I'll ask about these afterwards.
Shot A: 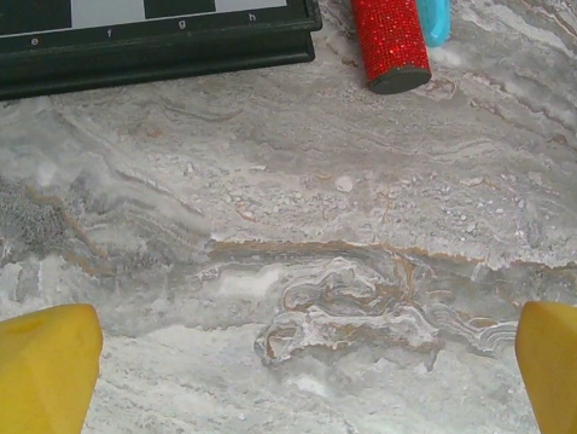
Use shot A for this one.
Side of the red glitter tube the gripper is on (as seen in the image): left
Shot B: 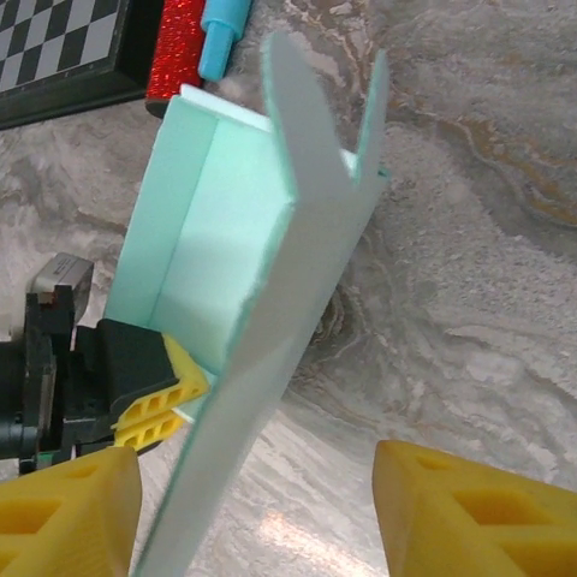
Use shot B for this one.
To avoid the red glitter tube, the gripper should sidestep right.
